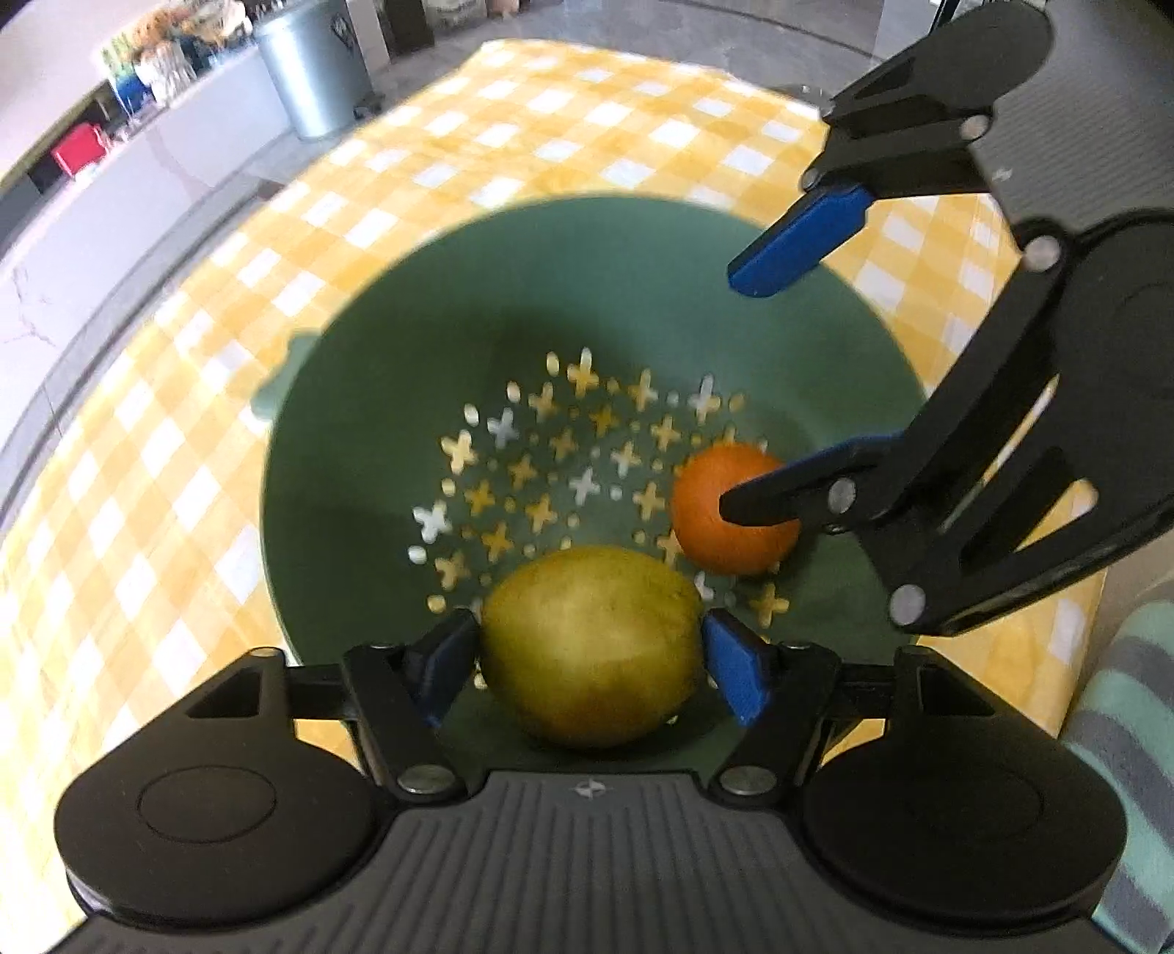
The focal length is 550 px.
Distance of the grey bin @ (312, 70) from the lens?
About 0.910 m.
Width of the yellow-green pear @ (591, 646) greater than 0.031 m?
Yes.
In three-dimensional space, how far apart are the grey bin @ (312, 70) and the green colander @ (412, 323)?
About 1.353 m.
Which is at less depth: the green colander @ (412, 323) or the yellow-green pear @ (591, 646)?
The yellow-green pear.
